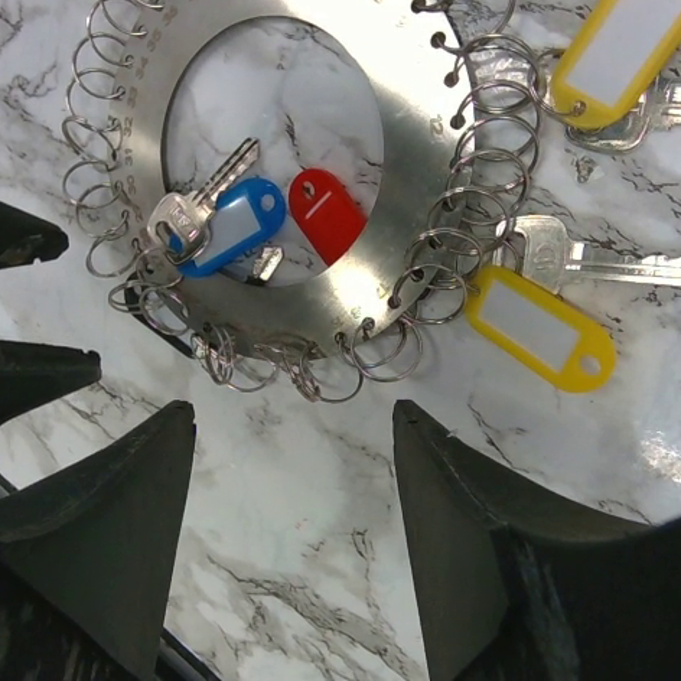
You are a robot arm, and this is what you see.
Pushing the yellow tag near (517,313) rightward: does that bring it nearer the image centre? no
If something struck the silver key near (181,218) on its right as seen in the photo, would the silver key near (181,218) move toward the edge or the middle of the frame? the edge
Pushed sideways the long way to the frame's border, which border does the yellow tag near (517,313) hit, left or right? left
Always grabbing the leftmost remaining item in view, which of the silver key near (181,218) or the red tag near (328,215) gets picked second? the red tag
